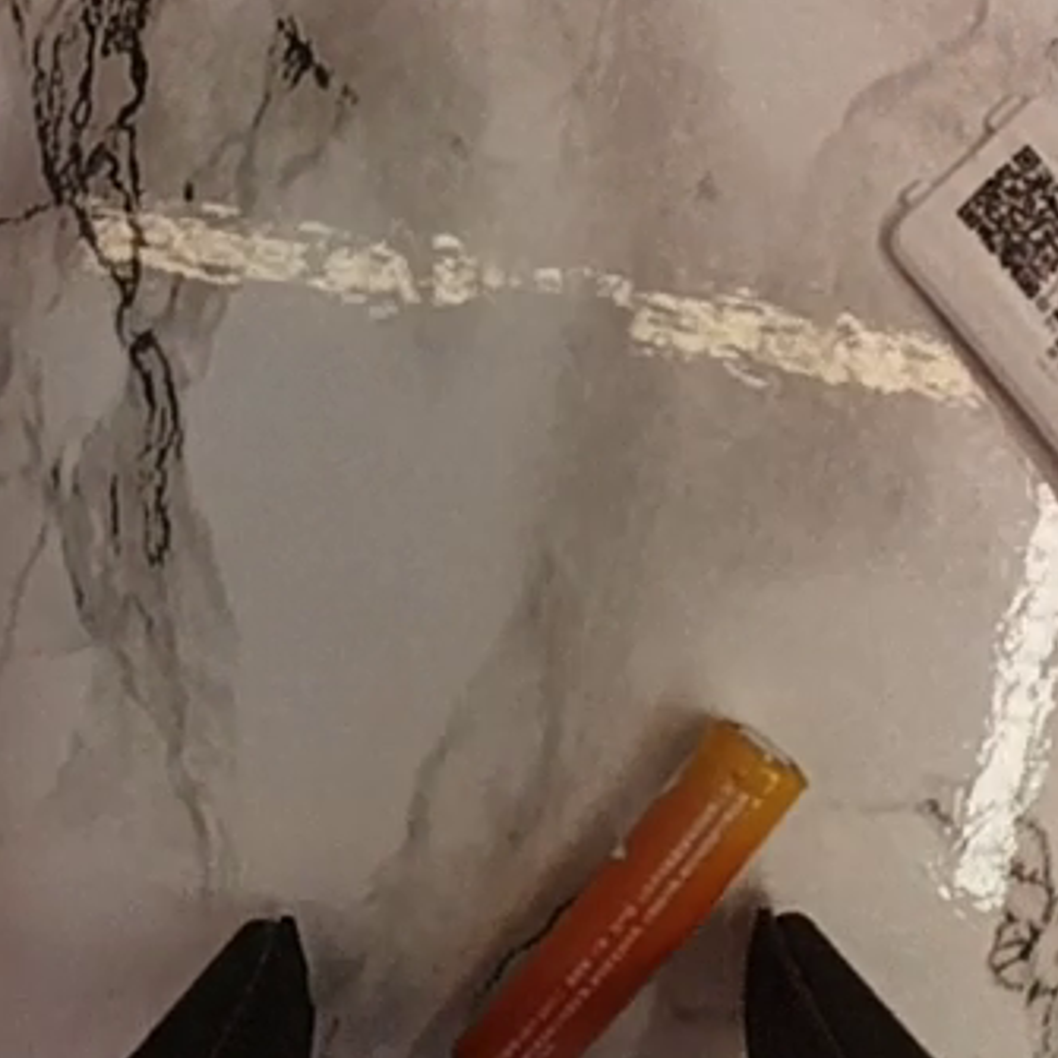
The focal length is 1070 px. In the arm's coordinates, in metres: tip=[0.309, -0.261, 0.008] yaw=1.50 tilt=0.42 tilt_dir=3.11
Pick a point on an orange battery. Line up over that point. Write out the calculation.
Orange battery: at (702, 829)
Going straight down, the gripper lands at: (526, 971)
Offset right in the image ≈ 0.016 m
Offset up in the image ≈ 0.016 m
Image right, in the arm's axes = (cos(yaw), sin(yaw)) = (cos(1.50), sin(1.50)) = (0.071, 0.997)
Image up, in the arm's axes = (-sin(yaw), cos(yaw)) = (-0.997, 0.071)
Move = offset right × image right + offset up × image up = 0.016 × (0.071, 0.997) + 0.016 × (-0.997, 0.071) = (-0.015, 0.017) m
Goal = tip + move = (0.309, -0.261) + (-0.015, 0.017) = (0.294, -0.244) m
Length of the move = √((-0.015)² + 0.017²) = 0.023 m
Lined up before moving (within 0.02 m)? 0.023 ≥ 0.02, so no
